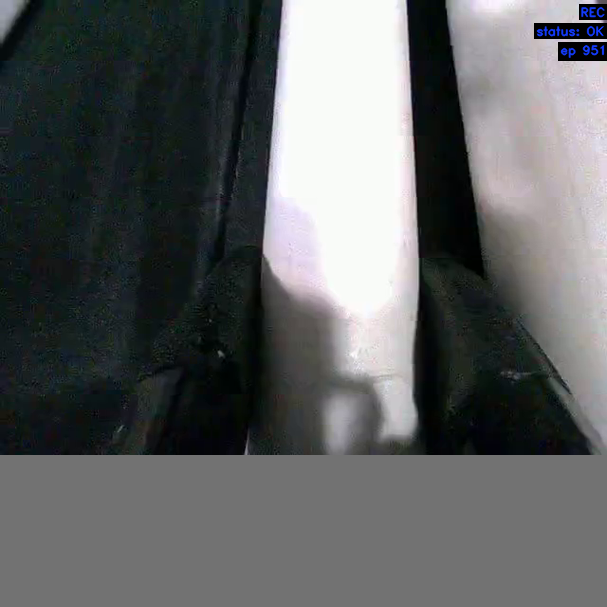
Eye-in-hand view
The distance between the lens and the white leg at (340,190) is 8.8 centimeters.
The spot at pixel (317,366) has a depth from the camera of 7.8 centimeters.
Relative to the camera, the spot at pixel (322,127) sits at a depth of 9.4 centimeters.
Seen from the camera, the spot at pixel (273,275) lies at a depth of 8.8 centimeters.
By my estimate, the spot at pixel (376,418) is 7.5 centimeters from the camera.
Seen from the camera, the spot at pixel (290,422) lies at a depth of 7.8 centimeters.
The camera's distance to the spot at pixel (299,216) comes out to 8.9 centimeters.
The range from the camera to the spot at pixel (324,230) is 8.6 centimeters.
